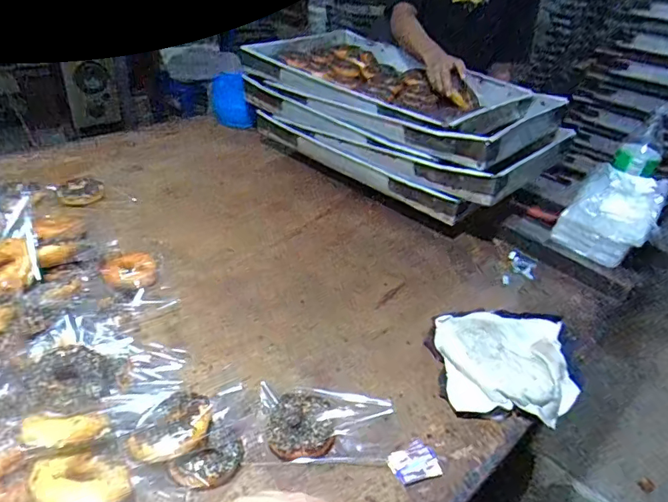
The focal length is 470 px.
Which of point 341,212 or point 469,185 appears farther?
point 341,212

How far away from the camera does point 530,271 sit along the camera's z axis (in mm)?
946

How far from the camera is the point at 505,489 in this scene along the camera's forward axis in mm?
1272

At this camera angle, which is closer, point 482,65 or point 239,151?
point 239,151

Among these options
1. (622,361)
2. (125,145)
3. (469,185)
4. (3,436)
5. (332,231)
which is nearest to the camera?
(3,436)

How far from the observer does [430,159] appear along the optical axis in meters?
0.92

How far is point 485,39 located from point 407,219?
0.72 metres

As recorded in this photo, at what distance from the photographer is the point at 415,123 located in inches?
35.80

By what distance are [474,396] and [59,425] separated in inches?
20.18

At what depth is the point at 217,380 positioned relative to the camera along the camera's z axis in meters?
0.67

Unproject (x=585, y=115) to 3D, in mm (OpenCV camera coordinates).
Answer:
(1303, -699, 2435)

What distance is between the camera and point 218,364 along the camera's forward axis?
69.3 cm

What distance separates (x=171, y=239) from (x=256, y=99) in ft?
1.64

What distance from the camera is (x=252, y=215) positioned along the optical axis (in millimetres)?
1017

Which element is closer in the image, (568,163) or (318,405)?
(318,405)

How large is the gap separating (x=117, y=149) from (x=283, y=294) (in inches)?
27.01

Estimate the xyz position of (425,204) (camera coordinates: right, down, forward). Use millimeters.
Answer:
(189, -96, 978)

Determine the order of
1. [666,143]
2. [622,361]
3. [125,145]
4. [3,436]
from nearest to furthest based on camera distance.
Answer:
[3,436] < [125,145] < [622,361] < [666,143]

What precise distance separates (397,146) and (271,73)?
16.67 inches

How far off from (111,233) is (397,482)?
2.278 feet

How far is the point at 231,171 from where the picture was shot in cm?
115.9

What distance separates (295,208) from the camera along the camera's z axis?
3.470ft

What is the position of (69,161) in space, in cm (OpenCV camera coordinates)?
(-64.3, -21.7, 114.4)
